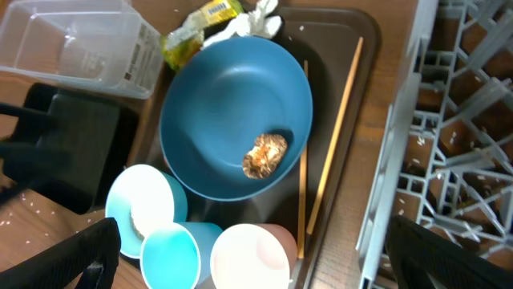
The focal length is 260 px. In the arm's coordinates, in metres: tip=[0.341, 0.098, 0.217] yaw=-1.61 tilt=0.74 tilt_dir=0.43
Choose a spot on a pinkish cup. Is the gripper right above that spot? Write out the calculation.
Pinkish cup: pixel (253, 256)
Going straight down, the gripper lands at: (328, 212)
Offset right in the image ≈ -0.058 m
Offset up in the image ≈ -0.037 m
Image right, in the arm's axes = (cos(yaw), sin(yaw)) = (cos(-1.61), sin(-1.61)) = (-0.039, -0.999)
Image up, in the arm's axes = (-sin(yaw), cos(yaw)) = (0.999, -0.039)
Move = offset right × image right + offset up × image up = -0.058 × (-0.039, -0.999) + (-0.037) × (0.999, -0.039) = (-0.035, 0.059) m
New position = tip + move = (0.341, 0.098) + (-0.035, 0.059) = (0.306, 0.157) m
Length of the move = √((-0.035)² + 0.059²) = 0.069 m
Lined up (within 0.02 m)? 0.069 ≥ 0.02, so no
